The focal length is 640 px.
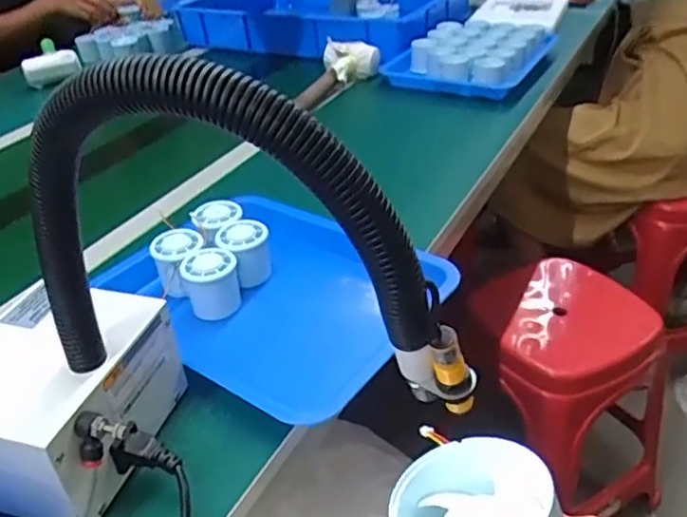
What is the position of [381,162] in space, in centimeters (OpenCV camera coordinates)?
(8.1, -20.3, 135.0)

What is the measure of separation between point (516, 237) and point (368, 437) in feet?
2.856

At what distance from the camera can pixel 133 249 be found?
2.336ft

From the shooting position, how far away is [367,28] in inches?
49.78

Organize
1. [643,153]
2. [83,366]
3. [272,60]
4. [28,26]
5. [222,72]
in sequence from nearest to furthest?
[222,72] → [83,366] → [643,153] → [272,60] → [28,26]

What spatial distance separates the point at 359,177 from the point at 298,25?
1.127m

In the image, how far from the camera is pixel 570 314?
3.558 ft

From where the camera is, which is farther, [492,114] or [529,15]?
[529,15]

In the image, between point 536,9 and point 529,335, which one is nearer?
point 529,335

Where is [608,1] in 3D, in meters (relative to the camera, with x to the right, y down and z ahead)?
(0.630, -0.610, 1.520)

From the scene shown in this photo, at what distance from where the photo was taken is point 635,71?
135.8 centimetres

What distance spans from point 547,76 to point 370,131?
34.7 cm

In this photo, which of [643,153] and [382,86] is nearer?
[382,86]

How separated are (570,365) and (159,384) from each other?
2.395 feet

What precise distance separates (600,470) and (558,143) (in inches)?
27.01

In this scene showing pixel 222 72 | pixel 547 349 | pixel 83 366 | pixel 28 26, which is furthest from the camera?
pixel 28 26

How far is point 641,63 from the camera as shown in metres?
1.333

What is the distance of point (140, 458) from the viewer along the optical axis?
1.572ft

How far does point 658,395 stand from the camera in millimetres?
1216

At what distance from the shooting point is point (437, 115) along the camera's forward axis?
1185 millimetres

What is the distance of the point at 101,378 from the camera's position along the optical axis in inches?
18.22

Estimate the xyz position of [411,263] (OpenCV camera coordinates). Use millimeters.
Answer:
(36, 3, 335)

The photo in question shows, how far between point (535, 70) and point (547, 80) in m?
0.085
